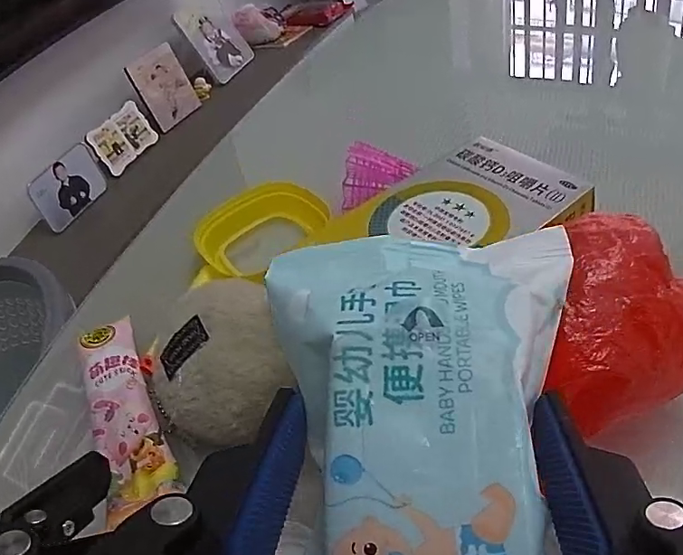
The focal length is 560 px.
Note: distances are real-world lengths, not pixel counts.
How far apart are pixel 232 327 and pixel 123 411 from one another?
0.07m

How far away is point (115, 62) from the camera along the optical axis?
1.24 metres

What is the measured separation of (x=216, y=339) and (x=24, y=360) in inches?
15.05

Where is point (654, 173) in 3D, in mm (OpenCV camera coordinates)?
(197, -68, 310)

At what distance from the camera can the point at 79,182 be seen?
43.17 inches

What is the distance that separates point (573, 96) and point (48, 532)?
432 mm

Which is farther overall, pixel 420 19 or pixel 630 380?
pixel 420 19

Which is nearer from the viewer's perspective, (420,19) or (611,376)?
(611,376)

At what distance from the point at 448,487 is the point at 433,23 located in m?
0.56

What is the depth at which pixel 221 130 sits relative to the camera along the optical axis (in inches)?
49.52

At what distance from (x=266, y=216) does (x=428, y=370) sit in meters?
0.24

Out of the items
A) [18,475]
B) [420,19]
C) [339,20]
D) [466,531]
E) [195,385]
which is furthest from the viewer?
[339,20]

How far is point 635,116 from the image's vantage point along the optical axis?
1.190 ft

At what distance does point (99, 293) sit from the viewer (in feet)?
1.06

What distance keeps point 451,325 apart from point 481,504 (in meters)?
0.04

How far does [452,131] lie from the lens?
38.1 centimetres

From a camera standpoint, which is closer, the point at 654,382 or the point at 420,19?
the point at 654,382

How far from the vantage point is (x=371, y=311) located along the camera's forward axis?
0.12 metres

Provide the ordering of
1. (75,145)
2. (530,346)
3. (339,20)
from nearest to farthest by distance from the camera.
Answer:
(530,346), (75,145), (339,20)

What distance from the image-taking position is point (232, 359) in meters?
0.20

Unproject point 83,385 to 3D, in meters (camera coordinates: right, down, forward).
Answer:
(-0.139, 0.056, 0.271)

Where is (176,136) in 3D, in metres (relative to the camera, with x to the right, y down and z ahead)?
(-0.403, -0.337, 1.275)

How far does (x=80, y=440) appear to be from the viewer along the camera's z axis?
246 millimetres
